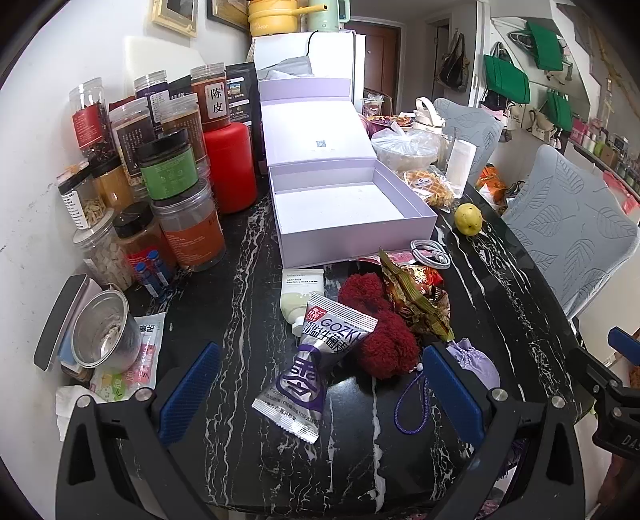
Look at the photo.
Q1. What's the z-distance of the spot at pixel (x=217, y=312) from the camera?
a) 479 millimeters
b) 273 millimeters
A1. b) 273 millimeters

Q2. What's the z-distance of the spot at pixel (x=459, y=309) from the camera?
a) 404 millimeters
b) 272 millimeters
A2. b) 272 millimeters

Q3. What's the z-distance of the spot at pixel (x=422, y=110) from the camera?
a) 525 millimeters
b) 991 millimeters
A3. a) 525 millimeters

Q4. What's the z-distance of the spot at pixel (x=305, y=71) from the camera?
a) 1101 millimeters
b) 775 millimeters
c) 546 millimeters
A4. c) 546 millimeters

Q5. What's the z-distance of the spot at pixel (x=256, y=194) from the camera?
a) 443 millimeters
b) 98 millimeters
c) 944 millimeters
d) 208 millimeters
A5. a) 443 millimeters

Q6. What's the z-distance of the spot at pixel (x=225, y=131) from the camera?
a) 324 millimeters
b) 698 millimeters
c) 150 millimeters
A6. a) 324 millimeters

